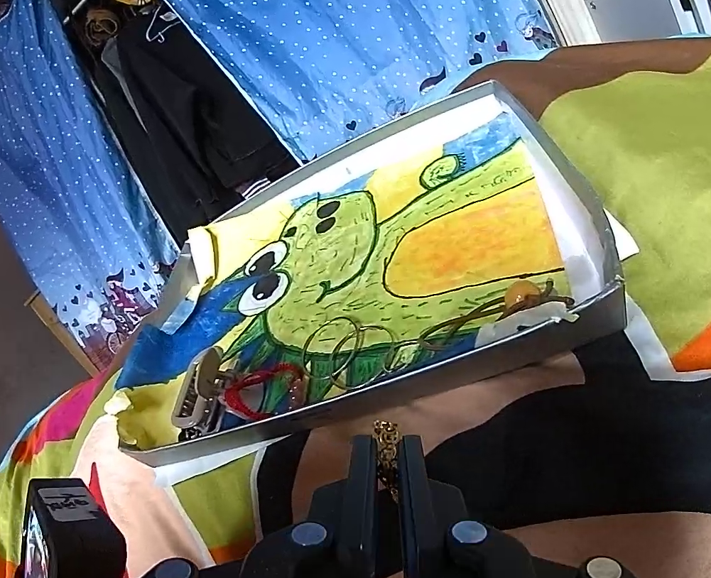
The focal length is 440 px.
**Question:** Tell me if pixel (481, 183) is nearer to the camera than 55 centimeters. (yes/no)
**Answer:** Yes

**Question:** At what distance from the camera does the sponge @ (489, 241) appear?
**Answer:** Not found

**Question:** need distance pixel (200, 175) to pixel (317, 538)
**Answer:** 109.0 centimeters

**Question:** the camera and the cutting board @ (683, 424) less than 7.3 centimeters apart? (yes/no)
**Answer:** Cutting board not found

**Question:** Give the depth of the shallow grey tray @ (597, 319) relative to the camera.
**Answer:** 16.7 centimeters

